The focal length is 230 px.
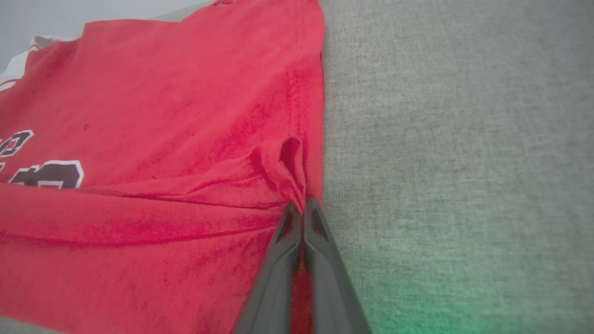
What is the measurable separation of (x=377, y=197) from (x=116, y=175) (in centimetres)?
13.9

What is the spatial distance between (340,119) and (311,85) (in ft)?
0.08

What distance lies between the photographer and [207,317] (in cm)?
8.9

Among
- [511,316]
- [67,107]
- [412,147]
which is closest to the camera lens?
[511,316]

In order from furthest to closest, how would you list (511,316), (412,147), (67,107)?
(67,107) > (412,147) > (511,316)

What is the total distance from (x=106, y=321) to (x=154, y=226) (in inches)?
1.80

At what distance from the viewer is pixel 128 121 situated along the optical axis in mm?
143

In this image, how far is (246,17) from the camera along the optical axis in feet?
0.54

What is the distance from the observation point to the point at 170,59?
0.16 m

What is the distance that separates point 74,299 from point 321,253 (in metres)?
0.13

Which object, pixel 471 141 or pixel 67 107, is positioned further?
pixel 67 107

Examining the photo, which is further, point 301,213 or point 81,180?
point 81,180

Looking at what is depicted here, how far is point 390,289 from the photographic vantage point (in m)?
0.08

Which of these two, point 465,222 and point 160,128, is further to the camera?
point 160,128

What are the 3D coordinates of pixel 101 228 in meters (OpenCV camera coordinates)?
(-0.100, 0.032, 0.113)

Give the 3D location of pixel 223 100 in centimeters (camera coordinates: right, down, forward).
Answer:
(-4.2, -3.8, 13.1)

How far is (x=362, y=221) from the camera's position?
0.308 ft

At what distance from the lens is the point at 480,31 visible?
4.68 inches

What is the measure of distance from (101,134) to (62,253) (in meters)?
0.07

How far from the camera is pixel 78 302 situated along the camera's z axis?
0.342 feet

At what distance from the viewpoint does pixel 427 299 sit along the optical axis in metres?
0.08

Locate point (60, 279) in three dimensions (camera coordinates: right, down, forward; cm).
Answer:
(-12.2, 5.8, 11.1)

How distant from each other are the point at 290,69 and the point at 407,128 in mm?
69
